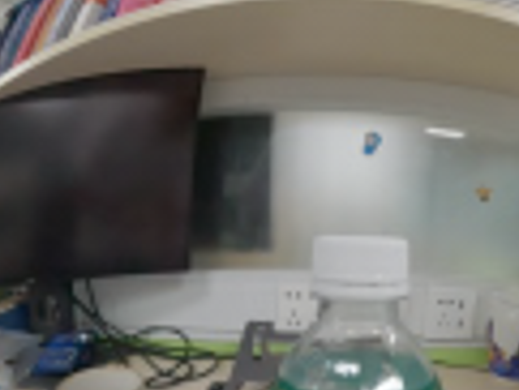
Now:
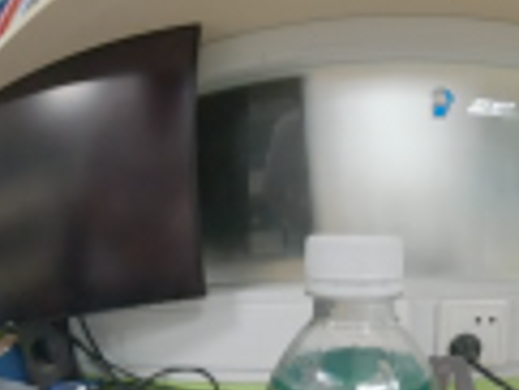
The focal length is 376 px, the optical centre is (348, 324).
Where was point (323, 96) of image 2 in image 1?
[287, 130]
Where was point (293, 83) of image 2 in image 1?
[265, 118]
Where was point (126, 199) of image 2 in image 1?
[138, 193]
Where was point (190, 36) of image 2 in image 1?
[196, 76]
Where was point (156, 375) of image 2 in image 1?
[141, 332]
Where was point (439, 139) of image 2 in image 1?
[371, 169]
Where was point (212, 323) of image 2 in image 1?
[189, 293]
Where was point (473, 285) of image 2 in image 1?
hidden
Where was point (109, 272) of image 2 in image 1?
[119, 246]
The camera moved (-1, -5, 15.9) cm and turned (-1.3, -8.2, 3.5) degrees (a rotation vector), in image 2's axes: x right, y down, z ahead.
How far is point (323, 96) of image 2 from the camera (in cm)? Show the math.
Same point in image 1: (287, 130)
Lens distortion: too large to triangulate
Depth by eye ≈ 37.4 cm
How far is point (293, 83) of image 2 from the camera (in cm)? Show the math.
Same point in image 1: (265, 118)
Lens distortion: too large to triangulate
Depth by eye ≈ 37.0 cm
